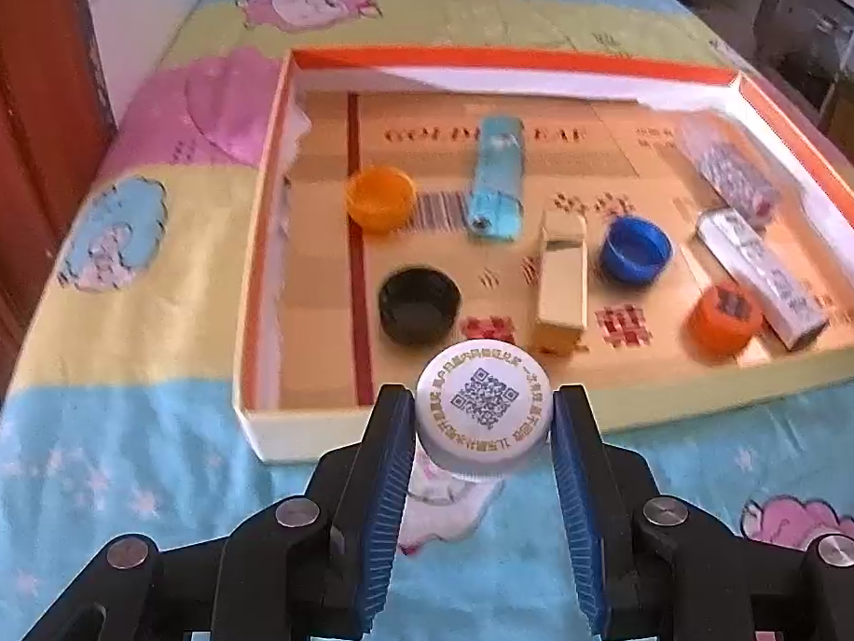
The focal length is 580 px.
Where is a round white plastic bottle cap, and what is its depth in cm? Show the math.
Pixel: (484, 403)
Endpoints: (483, 340), (483, 480)
Size in the image = 480 - 340 = 140 px
Actual size ≈ 3.0 cm
Depth = focal length * actual size / size in the image = 580 * 3.0 / 140 = 12.4 cm
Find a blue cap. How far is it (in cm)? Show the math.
Pixel: (634, 256)
Endpoints: (605, 237), (663, 266)
Size in the image = sqrt((663 - 605)^2 + (266 - 237)^2) = 65 px
Actual size ≈ 2.9 cm
Depth = focal length * actual size / size in the image = 580 * 2.9 / 65 = 25.9 cm
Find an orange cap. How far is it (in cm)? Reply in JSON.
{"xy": [727, 319], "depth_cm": 22.1}
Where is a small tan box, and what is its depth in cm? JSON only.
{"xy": [561, 311], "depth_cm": 20.6}
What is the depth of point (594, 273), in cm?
24.6
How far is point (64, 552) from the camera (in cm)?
12.8
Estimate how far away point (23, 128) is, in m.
0.199
